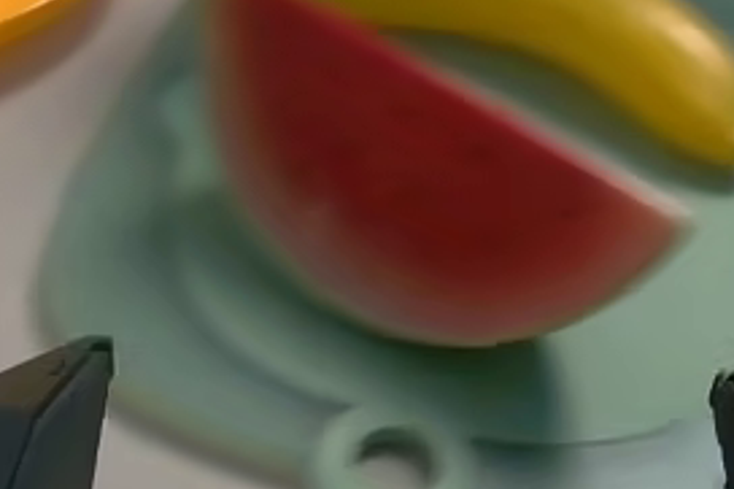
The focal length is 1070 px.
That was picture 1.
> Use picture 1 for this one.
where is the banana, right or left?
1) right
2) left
1)
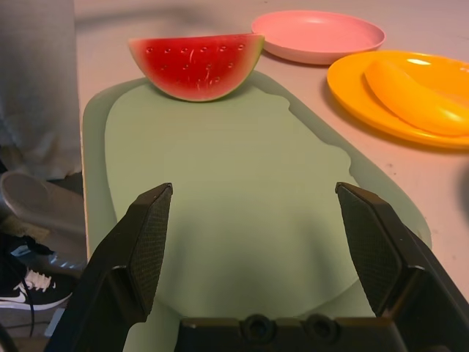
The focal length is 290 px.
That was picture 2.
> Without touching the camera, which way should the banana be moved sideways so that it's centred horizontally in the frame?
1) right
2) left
2)
